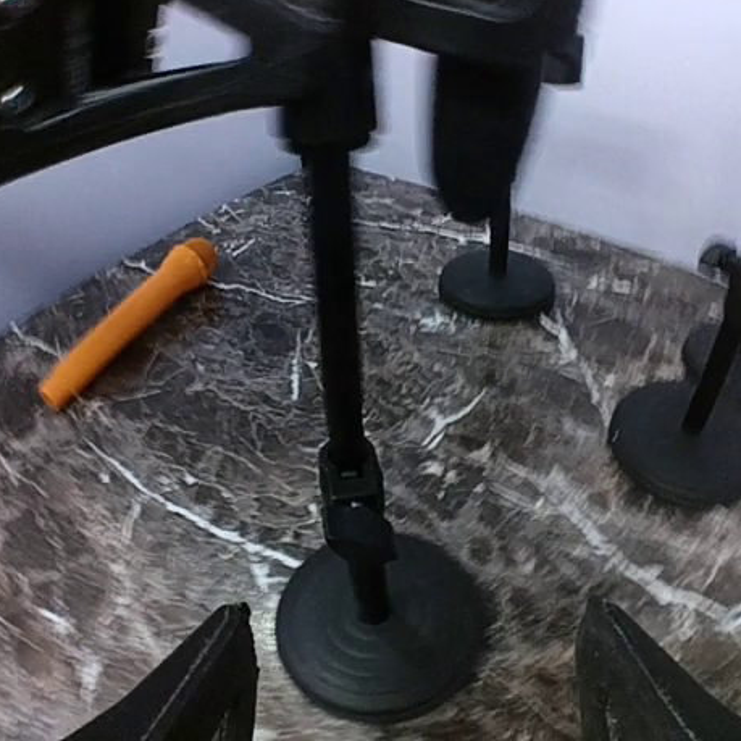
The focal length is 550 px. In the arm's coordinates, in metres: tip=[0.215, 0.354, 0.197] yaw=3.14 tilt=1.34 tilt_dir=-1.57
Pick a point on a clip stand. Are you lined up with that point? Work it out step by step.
Clip stand: pixel (383, 619)
Going straight down, the gripper lands: below the image
Error right in the image ≈ -0.022 m
Error up in the image ≈ 0.075 m
Image right, in the arm's axes = (cos(yaw), sin(yaw)) = (cos(3.14), sin(3.14)) = (-1.000, 0.002)
Image up, in the arm's axes = (-sin(yaw), cos(yaw)) = (-0.002, -1.000)
Move = error right × image right + error up × image up = -0.022 × (-1.000, 0.002) + 0.075 × (-0.002, -1.000) = (0.022, -0.075) m
Goal = tip + move = (0.215, 0.354) + (0.022, -0.075) = (0.237, 0.279) m
Distance to move = √(0.022² + (-0.075)²) = 0.078 m
Lined up (within 0.02 m)? 0.078 ≥ 0.02, so no
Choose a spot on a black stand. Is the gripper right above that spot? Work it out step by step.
Black stand: pixel (493, 284)
Going straight down, the gripper lands: below the image
Error right in the image ≈ 0.064 m
Error up in the image ≈ 0.386 m
Image right, in the arm's axes = (cos(yaw), sin(yaw)) = (cos(3.14), sin(3.14)) = (-1.000, 0.002)
Image up, in the arm's axes = (-sin(yaw), cos(yaw)) = (-0.002, -1.000)
Move = error right × image right + error up × image up = 0.064 × (-1.000, 0.002) + 0.386 × (-0.002, -1.000) = (-0.065, -0.386) m
Goal = tip + move = (0.215, 0.354) + (-0.065, -0.386) = (0.150, -0.032) m
Distance to move = √((-0.065)² + (-0.386)²) = 0.391 m
Lined up (within 0.02 m)? 0.391 ≥ 0.02, so no
